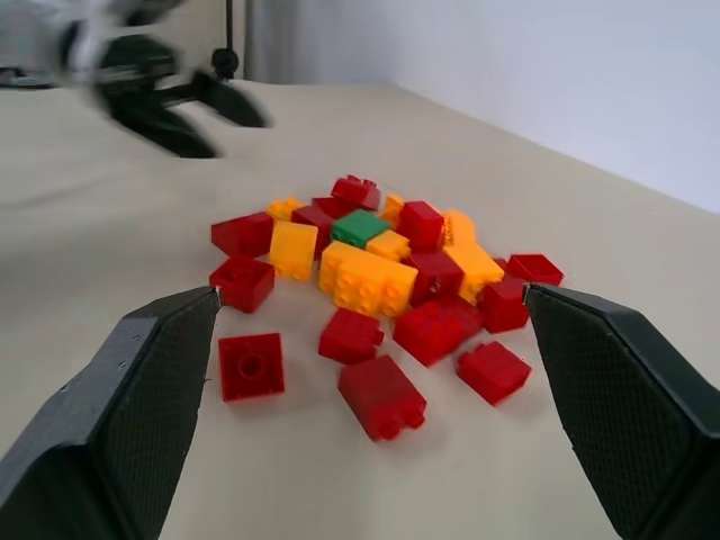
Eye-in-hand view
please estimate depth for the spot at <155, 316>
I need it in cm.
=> around 7.6cm
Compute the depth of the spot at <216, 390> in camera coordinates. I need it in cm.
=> around 22.9cm
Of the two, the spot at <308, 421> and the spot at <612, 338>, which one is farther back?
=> the spot at <308, 421>
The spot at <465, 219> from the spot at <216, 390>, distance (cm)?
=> around 25.1cm
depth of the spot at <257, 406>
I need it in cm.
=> around 22.5cm
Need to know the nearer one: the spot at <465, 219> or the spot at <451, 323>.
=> the spot at <451, 323>
